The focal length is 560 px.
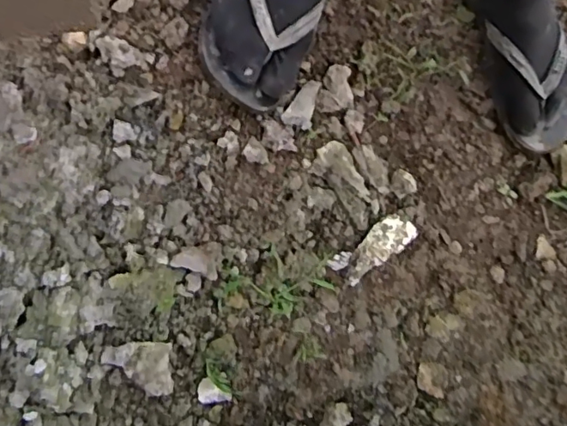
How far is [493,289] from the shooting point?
0.604 metres

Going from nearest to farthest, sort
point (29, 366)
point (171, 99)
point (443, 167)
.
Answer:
1. point (29, 366)
2. point (171, 99)
3. point (443, 167)

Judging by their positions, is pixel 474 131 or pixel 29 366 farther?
pixel 474 131

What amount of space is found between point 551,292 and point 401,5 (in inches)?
14.72

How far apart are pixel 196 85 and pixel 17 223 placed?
21.2 centimetres

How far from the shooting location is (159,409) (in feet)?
1.723

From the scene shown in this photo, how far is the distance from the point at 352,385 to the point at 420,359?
77 mm

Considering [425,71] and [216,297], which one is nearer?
[216,297]

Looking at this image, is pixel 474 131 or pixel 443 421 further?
pixel 474 131

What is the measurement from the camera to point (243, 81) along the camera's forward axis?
0.553 metres

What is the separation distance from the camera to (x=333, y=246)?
57.5 centimetres

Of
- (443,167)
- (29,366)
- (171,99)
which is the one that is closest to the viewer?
(29,366)

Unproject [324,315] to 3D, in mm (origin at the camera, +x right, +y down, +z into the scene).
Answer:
(42, 105, 567)

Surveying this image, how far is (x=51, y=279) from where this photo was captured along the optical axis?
0.499 meters

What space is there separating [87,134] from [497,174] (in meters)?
0.450

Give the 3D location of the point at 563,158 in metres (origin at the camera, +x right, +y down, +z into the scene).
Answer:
(0.333, -0.065, 0.658)

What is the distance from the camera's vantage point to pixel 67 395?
497mm

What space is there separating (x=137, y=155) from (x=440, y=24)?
0.397 m

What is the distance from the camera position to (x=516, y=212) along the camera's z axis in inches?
24.85

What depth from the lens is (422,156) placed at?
63.3 centimetres

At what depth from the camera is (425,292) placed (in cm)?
59.1

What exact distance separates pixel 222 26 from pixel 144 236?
21.9 cm

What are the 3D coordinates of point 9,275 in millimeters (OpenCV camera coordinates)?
(-242, 55, 491)
